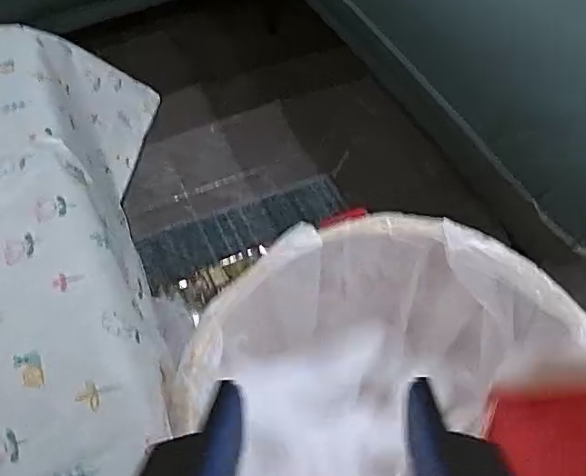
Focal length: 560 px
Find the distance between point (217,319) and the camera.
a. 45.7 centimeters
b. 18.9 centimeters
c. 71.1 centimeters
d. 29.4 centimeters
d
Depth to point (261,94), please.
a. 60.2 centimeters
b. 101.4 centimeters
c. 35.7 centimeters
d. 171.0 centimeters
b
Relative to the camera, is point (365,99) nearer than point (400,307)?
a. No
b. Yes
a
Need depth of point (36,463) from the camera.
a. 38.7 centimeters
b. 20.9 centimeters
b
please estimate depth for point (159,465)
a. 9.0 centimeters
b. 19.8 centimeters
a
